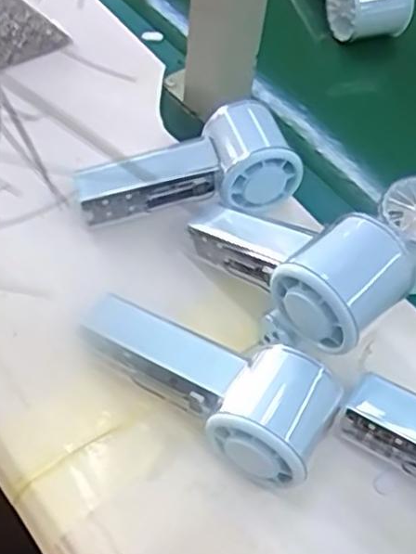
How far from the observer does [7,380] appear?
398mm

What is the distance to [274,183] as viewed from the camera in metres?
0.469

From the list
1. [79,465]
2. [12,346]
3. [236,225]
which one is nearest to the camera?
[79,465]

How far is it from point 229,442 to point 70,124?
291 mm

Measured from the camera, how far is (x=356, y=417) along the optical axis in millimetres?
387

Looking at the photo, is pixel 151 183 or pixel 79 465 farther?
pixel 151 183

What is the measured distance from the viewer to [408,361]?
435 millimetres

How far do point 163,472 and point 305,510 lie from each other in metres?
0.080

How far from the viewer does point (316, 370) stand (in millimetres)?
370

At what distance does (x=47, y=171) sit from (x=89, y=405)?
0.190 meters

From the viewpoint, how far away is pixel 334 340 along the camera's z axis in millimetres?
362

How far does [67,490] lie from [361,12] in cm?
50.4

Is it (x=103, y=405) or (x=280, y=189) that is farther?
(x=280, y=189)

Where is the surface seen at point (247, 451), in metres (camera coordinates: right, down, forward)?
(0.020, 0.091, 0.355)

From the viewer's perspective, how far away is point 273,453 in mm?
342

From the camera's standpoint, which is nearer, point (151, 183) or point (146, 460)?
point (146, 460)

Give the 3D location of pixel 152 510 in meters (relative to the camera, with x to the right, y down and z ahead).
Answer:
(-0.029, 0.125, 0.365)

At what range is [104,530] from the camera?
35.4cm

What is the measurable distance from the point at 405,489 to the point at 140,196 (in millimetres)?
247

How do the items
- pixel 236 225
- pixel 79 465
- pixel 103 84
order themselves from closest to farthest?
pixel 79 465, pixel 236 225, pixel 103 84

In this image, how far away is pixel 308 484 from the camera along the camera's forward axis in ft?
1.257

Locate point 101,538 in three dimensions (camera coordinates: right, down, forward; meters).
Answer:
(-0.055, 0.135, 0.351)

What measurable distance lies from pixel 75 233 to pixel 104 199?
0.032m
